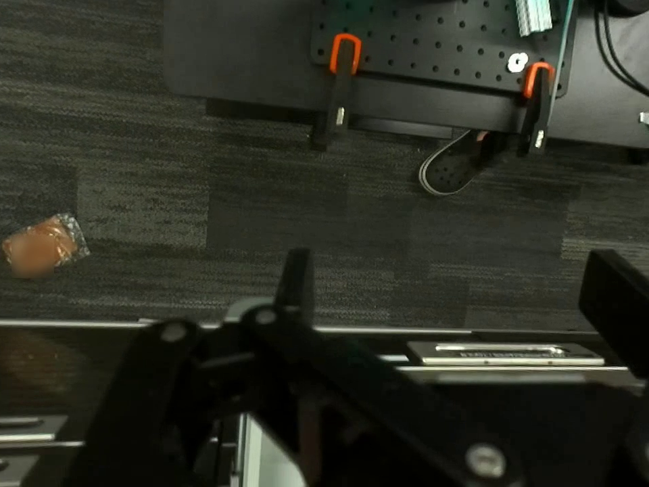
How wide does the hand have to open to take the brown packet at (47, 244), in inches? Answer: Best guess: 4.4 inches.
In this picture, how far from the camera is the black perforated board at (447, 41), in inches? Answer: Around 22.6 inches.
